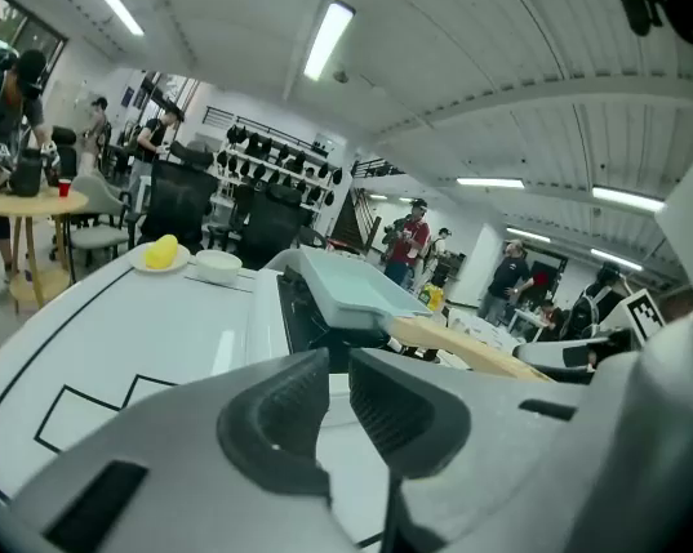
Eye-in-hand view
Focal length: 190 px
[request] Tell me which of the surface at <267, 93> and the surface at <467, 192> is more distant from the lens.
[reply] The surface at <467, 192> is further.
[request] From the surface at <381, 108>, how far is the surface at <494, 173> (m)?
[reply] Estimated: 2.22 metres.
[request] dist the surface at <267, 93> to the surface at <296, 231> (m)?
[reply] Around 2.95 metres, point to point.
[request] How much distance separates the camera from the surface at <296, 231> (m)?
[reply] Close to 1.62 metres.
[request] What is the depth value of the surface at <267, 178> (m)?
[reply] Depth: 2.49 metres.
